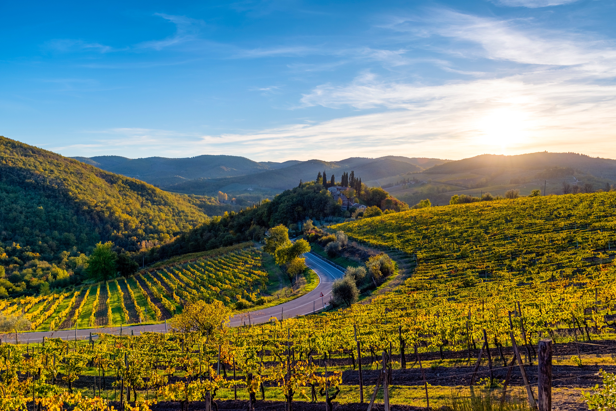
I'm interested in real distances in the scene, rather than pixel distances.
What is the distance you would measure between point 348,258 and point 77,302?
46660 millimetres

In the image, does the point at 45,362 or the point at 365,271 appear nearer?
the point at 45,362

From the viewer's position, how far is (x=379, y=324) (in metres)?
22.6

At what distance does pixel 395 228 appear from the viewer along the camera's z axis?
7500 cm

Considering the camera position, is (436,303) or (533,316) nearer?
(533,316)

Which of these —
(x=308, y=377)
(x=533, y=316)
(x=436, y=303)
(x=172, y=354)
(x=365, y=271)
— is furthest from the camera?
(x=365, y=271)

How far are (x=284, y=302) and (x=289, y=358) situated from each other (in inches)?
1280

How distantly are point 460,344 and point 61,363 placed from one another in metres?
26.8

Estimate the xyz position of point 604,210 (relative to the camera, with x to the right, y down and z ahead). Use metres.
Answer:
(48.63, 0.78, 57.28)

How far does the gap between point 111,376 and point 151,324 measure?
58.3ft

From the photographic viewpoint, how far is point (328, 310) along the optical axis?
137 feet

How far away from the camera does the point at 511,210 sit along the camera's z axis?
7081cm

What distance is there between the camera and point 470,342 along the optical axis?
67.3ft

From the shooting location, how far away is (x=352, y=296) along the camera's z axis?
41625mm

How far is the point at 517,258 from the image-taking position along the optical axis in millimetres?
43469

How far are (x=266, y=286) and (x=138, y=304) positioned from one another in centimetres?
2002

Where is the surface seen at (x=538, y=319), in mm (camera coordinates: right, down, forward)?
(12230, 6068, 18500)

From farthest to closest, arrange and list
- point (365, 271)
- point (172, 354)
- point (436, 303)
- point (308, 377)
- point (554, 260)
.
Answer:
1. point (365, 271)
2. point (554, 260)
3. point (436, 303)
4. point (172, 354)
5. point (308, 377)

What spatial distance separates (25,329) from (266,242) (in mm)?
44864

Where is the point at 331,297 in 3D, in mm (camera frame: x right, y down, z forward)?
(3126, 12072, 45562)

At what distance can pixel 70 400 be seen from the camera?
11.8 meters

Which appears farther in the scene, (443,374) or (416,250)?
(416,250)

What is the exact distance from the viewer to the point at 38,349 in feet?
89.7
